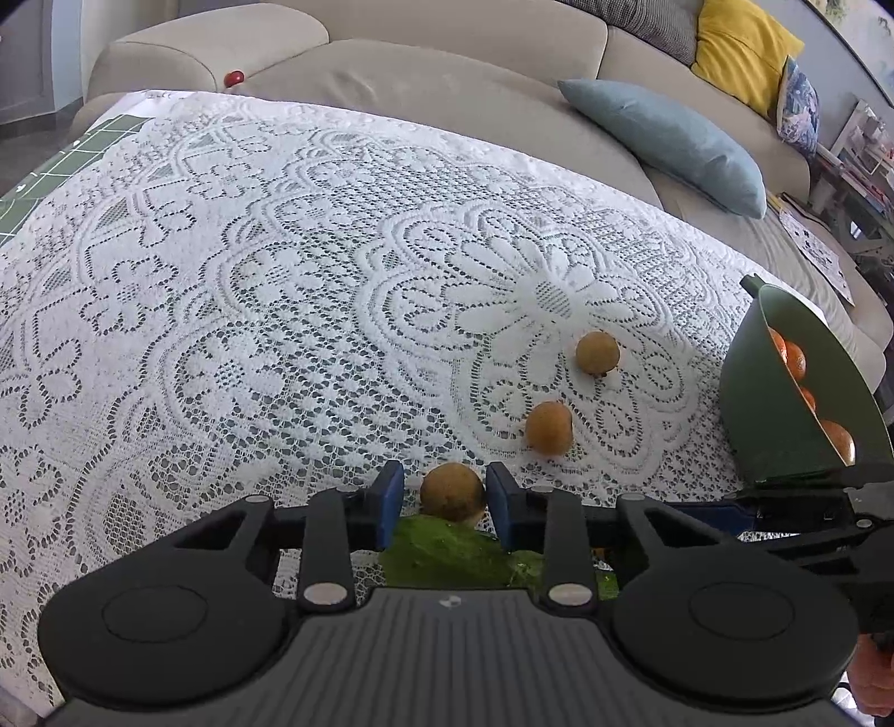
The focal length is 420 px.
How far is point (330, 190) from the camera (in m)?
0.294
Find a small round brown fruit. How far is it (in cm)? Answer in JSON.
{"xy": [547, 428], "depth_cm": 18.8}
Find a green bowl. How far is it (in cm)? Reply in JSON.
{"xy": [774, 433], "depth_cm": 18.7}
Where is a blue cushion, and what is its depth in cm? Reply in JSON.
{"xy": [671, 137], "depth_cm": 57.6}
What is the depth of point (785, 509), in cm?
13.4
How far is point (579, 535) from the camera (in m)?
0.081
